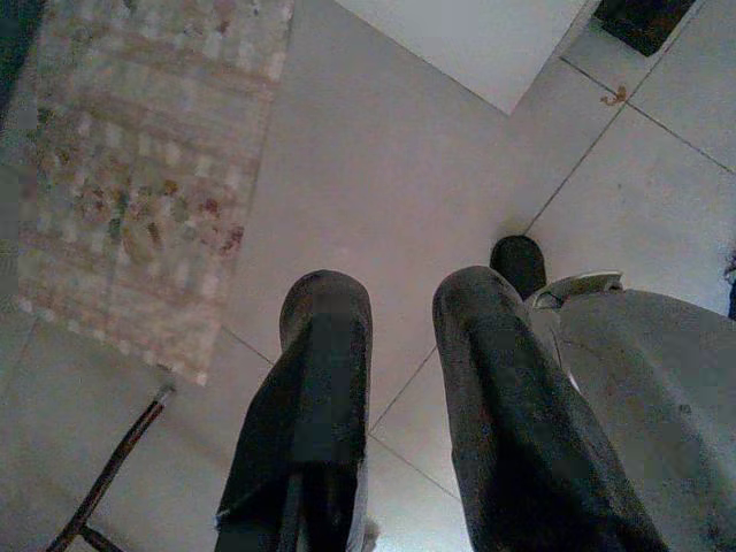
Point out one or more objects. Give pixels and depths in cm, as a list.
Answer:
- patterned rug (139, 173): 73.2 cm

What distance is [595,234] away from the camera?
0.603m

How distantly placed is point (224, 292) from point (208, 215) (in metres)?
0.123

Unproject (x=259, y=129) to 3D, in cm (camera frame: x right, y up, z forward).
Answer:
(-16.2, 21.2, 67.6)

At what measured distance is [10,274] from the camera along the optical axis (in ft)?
2.701

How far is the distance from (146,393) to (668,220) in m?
0.847

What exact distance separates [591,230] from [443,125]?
0.236 metres

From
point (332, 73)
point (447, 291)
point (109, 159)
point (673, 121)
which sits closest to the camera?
point (447, 291)

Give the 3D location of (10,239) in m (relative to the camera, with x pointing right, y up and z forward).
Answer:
(-0.627, 0.062, 0.809)

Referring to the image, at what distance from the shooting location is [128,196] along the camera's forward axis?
74.5 centimetres

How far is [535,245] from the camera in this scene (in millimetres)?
614

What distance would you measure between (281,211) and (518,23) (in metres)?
0.460

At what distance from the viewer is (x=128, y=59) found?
27.64 inches

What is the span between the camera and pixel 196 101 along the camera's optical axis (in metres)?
0.690

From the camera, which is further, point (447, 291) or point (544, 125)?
point (544, 125)

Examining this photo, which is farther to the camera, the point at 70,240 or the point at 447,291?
the point at 70,240

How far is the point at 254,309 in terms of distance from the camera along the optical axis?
735 millimetres

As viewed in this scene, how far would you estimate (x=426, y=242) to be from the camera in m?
0.650
